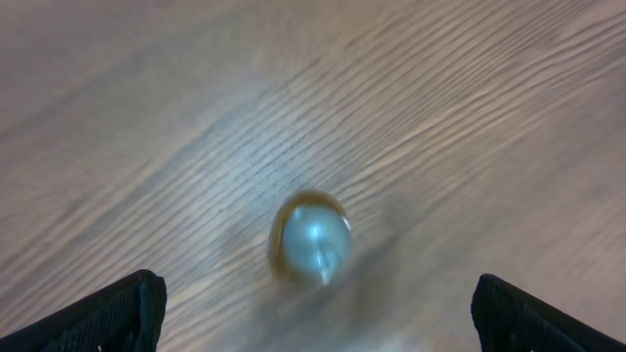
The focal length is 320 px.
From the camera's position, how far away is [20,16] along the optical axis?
0.304 metres

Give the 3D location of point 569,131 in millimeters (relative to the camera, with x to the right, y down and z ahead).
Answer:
(284, -50, 349)

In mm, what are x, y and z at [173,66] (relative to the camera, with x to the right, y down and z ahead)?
(-139, -110, 313)

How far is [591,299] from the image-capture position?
0.325 m

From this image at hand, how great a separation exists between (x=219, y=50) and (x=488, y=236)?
1.090 feet

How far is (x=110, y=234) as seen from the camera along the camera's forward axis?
0.286 m

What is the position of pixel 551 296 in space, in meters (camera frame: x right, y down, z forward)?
(0.242, 0.123, 0.321)

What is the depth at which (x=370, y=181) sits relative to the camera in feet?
1.043

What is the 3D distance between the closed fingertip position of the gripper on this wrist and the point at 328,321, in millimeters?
225

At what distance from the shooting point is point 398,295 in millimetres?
306

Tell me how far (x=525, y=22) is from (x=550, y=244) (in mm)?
252

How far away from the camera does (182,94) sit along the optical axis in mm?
310

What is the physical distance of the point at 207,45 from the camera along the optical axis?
1.049 ft

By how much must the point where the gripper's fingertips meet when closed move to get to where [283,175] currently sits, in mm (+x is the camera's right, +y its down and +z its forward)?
(-29, -35, 215)

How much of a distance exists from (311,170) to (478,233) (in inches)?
7.17

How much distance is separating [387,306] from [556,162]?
24.1 centimetres

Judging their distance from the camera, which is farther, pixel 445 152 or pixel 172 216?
pixel 445 152

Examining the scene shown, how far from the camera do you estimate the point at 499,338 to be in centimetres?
8.3

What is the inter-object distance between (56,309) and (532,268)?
452mm

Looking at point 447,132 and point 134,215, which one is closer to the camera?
point 134,215

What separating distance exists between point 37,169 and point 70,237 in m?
0.070

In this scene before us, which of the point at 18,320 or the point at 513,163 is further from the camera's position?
the point at 513,163

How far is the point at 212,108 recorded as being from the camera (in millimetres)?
311

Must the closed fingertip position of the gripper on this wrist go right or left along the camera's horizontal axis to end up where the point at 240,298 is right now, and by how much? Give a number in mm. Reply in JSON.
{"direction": "left", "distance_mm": 67}

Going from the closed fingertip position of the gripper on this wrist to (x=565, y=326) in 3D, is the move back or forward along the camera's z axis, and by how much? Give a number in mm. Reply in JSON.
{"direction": "back", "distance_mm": 31}
